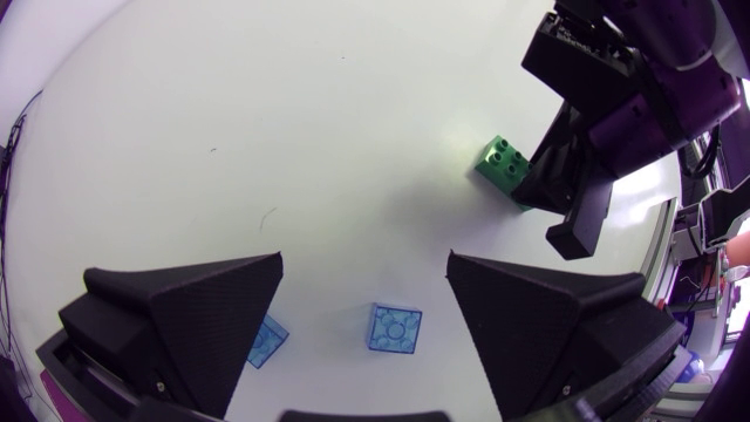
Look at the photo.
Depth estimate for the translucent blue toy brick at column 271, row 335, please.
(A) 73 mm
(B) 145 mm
(B)
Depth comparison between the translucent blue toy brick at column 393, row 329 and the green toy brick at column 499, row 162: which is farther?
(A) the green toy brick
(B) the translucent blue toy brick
(A)
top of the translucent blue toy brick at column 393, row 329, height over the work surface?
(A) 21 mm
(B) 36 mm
(A)
